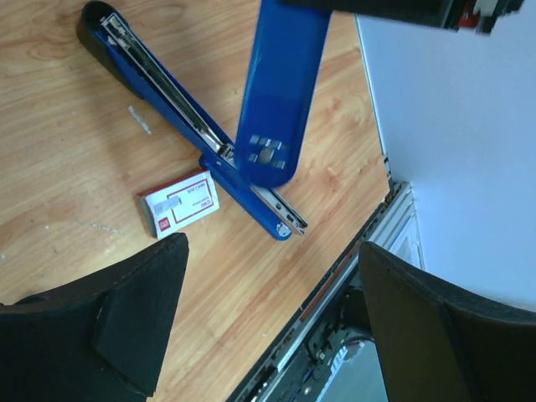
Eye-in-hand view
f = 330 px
Operator: Report fingertip-to-stapler located at [105, 33] range.
Robot: Estimated at 18.6 centimeters.
